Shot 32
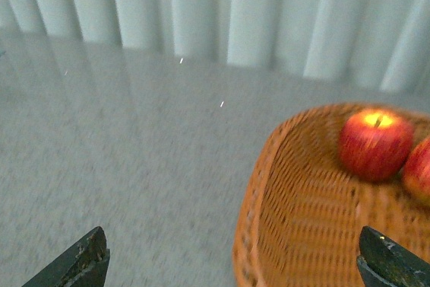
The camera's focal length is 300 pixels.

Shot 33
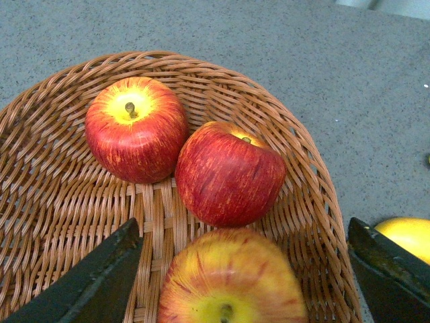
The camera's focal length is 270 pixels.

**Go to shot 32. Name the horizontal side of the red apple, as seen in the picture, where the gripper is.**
left

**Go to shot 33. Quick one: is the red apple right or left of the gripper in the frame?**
left

